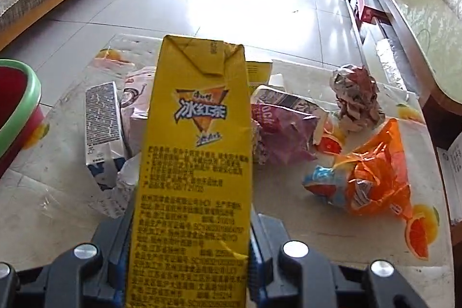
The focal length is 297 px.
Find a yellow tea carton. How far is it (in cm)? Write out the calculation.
Location: (192, 183)
Edge pixels: (133, 210), (250, 217)
Apparent span = sqrt((250 - 133)^2 + (217 - 210)^2) = 117 px
Real span ≈ 3.5 cm
Distance from the camera = focal length * real span / apparent span = 297 * 3.5 / 117 = 8.9 cm
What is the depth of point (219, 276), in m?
0.08
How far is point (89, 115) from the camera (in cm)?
29.4
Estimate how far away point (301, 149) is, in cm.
26.2
